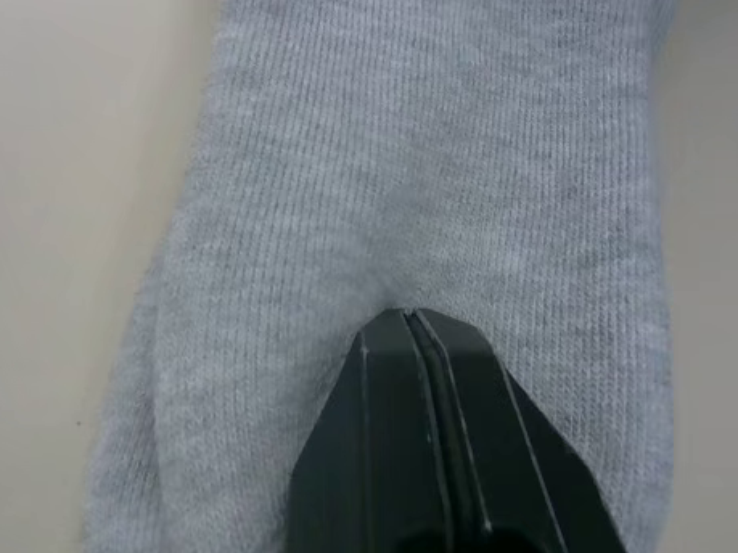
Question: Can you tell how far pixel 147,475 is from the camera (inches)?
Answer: 3.1 inches.

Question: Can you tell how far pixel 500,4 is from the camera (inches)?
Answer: 4.1 inches.

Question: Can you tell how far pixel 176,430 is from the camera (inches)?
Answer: 3.0 inches.

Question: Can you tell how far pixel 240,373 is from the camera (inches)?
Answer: 3.1 inches.

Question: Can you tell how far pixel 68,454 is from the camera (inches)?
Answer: 3.4 inches.

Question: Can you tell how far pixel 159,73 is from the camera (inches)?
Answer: 3.9 inches.

